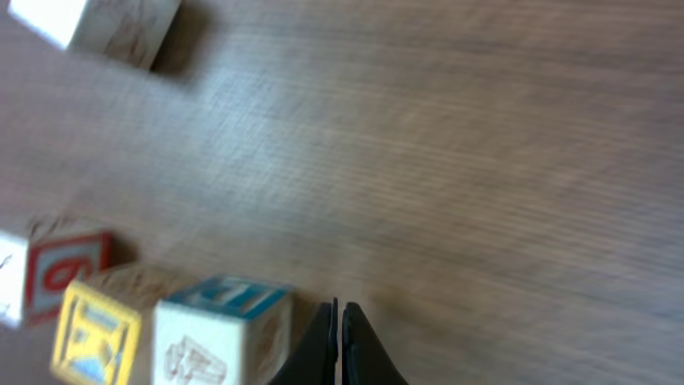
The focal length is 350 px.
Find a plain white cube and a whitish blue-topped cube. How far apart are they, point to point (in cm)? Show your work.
Plain white cube: pixel (118, 28), depth ~ 10.8 cm
Whitish blue-topped cube: pixel (224, 319), depth ~ 8.5 cm
Offset in the image plane ~ 9.3 cm
Depth offset = 10.8 - 8.5 = 2.3 cm
Total distance = sqrt(offset in the image plane**2 + depth offset**2) = sqrt(9.3**2 + 2.3**2) = 9.6 cm
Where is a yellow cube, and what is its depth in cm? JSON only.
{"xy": [100, 354], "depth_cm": 10.0}
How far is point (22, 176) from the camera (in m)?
0.150
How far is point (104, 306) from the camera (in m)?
0.100
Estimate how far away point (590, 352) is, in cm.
9.2
